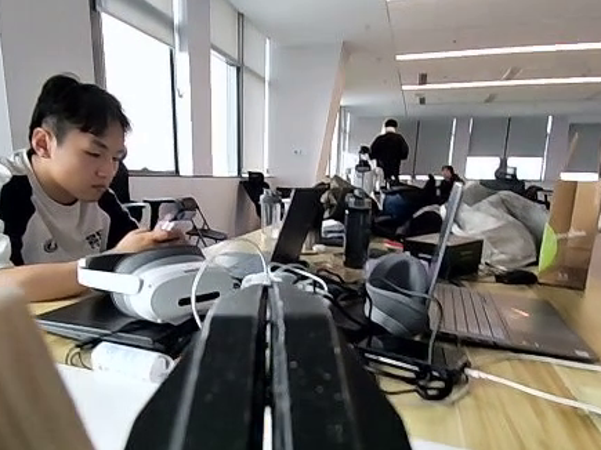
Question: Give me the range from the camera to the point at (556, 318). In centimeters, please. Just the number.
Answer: 79.4

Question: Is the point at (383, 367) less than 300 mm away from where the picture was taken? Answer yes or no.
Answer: no

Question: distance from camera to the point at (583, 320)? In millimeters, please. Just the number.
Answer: 798

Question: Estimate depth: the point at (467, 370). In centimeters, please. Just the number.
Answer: 54.3

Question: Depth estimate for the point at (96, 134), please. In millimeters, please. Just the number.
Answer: 932

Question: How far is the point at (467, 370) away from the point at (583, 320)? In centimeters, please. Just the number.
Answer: 39.5

